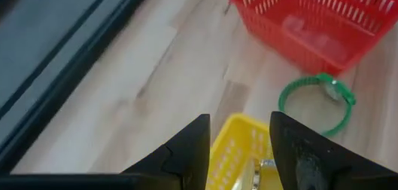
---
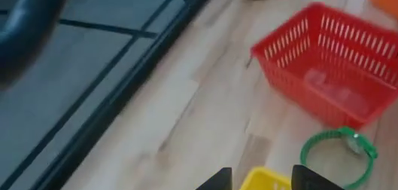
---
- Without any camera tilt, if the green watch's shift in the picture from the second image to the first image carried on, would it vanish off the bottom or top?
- Top.
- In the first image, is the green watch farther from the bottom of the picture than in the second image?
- Yes.
